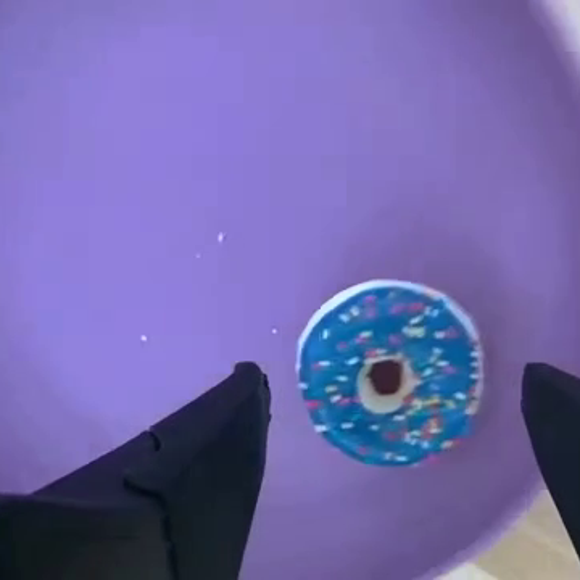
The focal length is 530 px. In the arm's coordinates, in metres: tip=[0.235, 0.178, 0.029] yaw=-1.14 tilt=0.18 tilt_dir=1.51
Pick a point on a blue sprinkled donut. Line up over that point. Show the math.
Blue sprinkled donut: at (390, 352)
Going straight down, the gripper lands at: (410, 343)
Error right in the picture ~ -0.005 m
Error up in the picture ~ -0.003 m
Picture right, in the arm's axes = (cos(yaw), sin(yaw)) = (cos(-1.14), sin(-1.14)) = (0.418, -0.909)
Picture up, in the arm's axes = (-sin(yaw), cos(yaw)) = (0.909, 0.418)
Move = error right * picture right + error up * picture up = -0.005 * (0.418, -0.909) + (-0.003) * (0.909, 0.418) = (-0.005, 0.003) m
Target = tip + move = (0.235, 0.178) + (-0.005, 0.003) = (0.230, 0.181) m
Length of the move = sqrt((-0.005)**2 + 0.003**2) = 0.006 m
Lined up before moving (within 0.02 m)? 0.006 < 0.02, so yes
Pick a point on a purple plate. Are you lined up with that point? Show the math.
Purple plate: at (137, 169)
Going straight down, the gripper lands at: (410, 343)
Error right in the picture ~ -0.076 m
Error up in the picture ~ 0.040 m
Picture right, in the arm's axes = (cos(yaw), sin(yaw)) = (cos(-1.14), sin(-1.14)) = (0.418, -0.909)
Picture up, in the arm's axes = (-sin(yaw), cos(yaw)) = (0.909, 0.418)
Move = error right * picture right + error up * picture up = -0.076 * (0.418, -0.909) + 0.040 * (0.909, 0.418) = (0.005, 0.086) m
Target = tip + move = (0.235, 0.178) + (0.005, 0.086) = (0.240, 0.264) m
Length of the move = sqrt(0.005**2 + 0.086**2) = 0.086 m
Lined up (within 0.02 m)? 0.086 >= 0.02, so no
